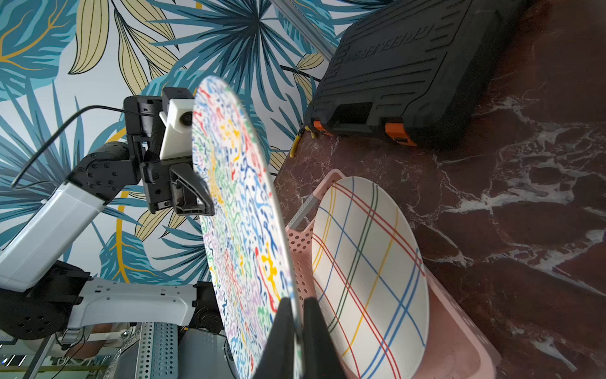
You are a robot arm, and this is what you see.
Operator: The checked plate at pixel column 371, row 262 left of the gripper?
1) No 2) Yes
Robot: 1)
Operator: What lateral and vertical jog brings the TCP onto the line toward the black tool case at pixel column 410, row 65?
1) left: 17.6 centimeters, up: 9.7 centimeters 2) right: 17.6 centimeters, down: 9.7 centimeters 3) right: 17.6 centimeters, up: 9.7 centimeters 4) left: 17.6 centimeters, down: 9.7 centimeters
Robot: 3)
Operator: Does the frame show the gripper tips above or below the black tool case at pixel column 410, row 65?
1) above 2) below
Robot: 2)
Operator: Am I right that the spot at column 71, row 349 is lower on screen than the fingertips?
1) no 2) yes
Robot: 2)
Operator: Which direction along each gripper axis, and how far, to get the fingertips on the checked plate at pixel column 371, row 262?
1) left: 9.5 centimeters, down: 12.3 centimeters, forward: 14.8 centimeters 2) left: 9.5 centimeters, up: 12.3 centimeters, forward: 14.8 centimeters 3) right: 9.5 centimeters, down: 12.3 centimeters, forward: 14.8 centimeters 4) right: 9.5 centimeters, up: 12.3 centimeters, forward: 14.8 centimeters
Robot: 3)
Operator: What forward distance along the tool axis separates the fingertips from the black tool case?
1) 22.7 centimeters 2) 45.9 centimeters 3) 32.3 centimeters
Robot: 3)
